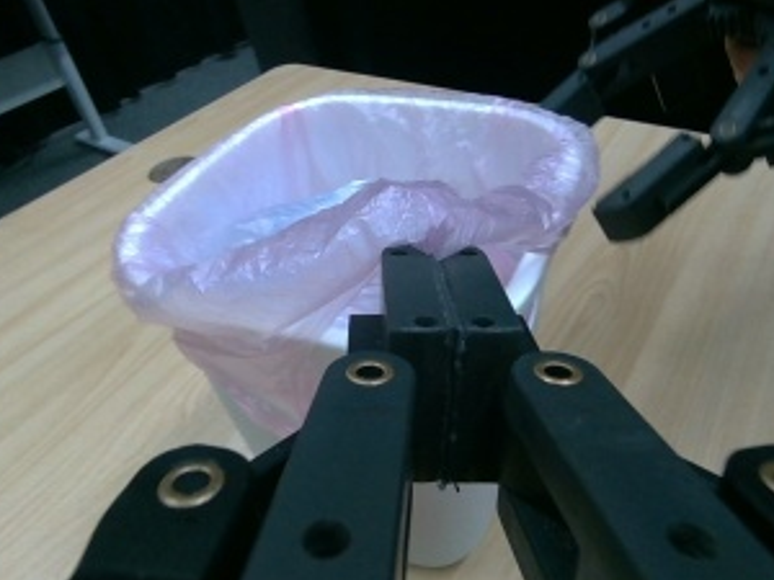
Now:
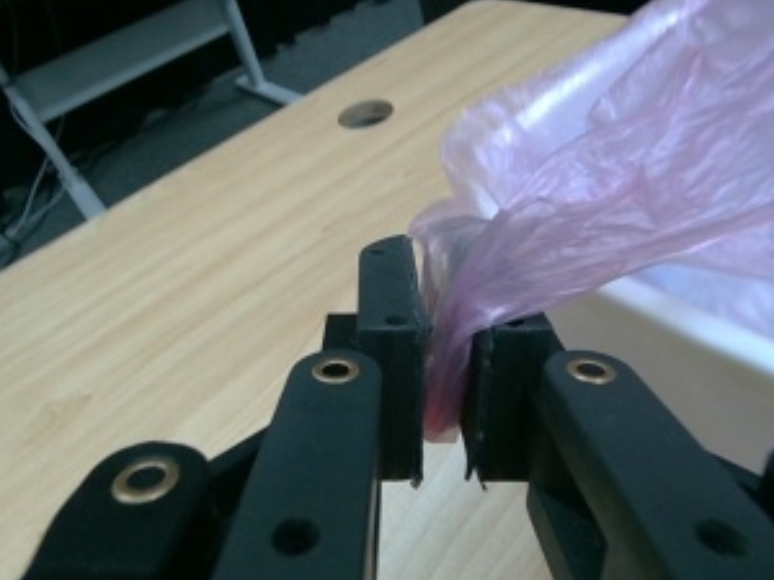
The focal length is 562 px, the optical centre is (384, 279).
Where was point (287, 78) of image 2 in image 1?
[132, 132]
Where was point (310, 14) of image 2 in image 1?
[154, 68]
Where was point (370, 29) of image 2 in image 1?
[217, 83]
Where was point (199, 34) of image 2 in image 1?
[31, 89]
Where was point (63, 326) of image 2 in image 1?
out of view
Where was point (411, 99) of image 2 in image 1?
hidden
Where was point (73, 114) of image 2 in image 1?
out of view
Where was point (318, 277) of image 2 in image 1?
[118, 317]
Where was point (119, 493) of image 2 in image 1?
on the gripper
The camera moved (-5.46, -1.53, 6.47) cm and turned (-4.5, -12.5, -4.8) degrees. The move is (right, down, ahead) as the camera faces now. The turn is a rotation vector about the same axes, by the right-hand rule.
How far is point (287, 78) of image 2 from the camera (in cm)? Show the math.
In image 1: (132, 132)
Lens distortion: small
With the camera's turn undone = (132, 132) rotated by (4.5, 12.5, 4.8) degrees = (278, 80)
Shift in x = 278 - 287 = -9 px, too small to triangulate
Estimated depth: about 221.9 cm
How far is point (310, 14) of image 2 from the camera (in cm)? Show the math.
In image 1: (154, 68)
Lens distortion: small
With the camera's turn undone = (154, 68) rotated by (4.5, 12.5, 4.8) degrees = (301, 17)
Shift in x = 301 - 310 = -9 px, too small to triangulate
Estimated depth: about 242.9 cm
